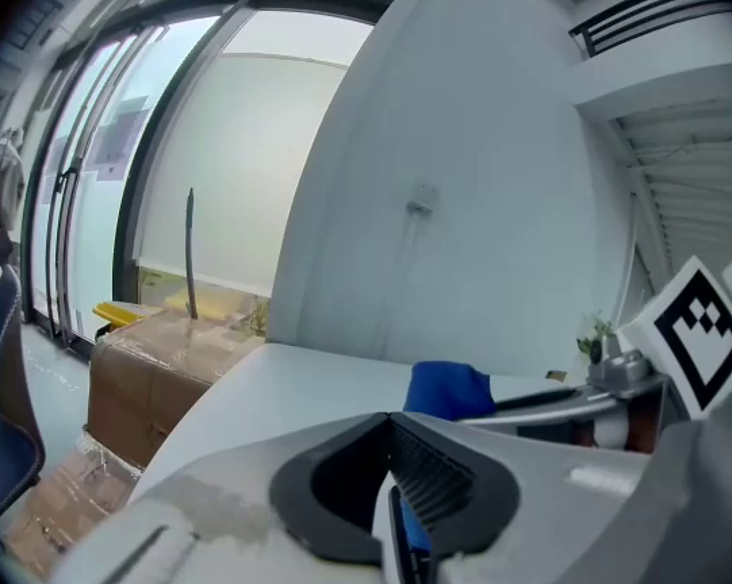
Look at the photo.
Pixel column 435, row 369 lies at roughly 0.131 m from the camera.
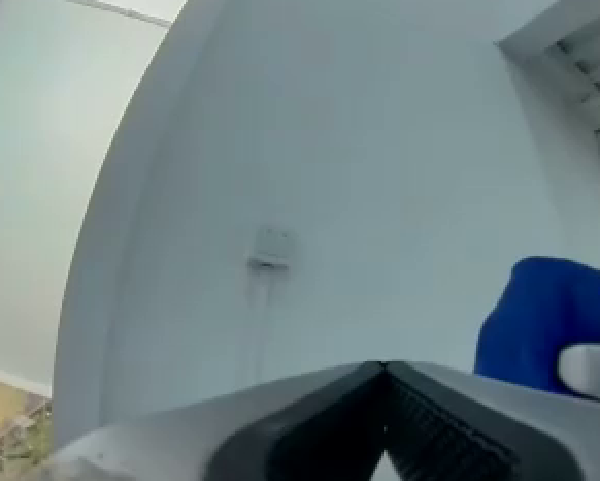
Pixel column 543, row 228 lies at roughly 0.979 m from the camera.
